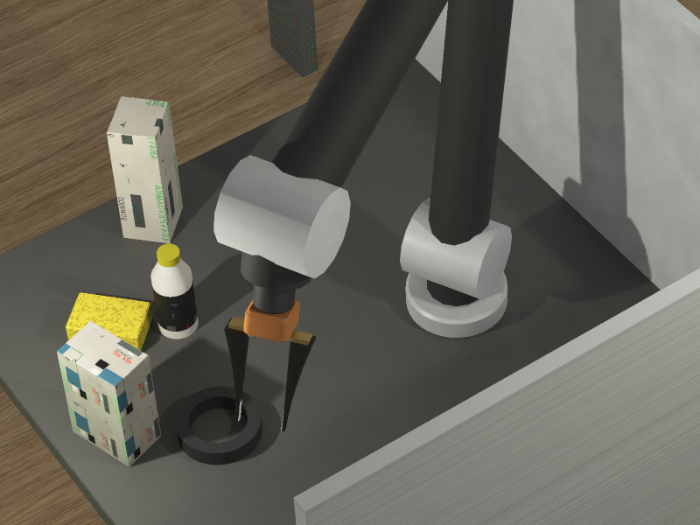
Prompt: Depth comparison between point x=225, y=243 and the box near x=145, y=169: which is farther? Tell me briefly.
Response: The more distant is the box near x=145, y=169.

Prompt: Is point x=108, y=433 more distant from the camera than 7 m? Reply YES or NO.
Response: NO

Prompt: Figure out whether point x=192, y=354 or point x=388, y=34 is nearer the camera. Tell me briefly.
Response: That would be point x=388, y=34.

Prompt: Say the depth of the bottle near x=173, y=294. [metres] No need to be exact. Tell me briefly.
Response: 3.1 m.

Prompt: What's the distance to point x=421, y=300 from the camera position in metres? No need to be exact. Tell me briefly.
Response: 3.2 m, roughly.

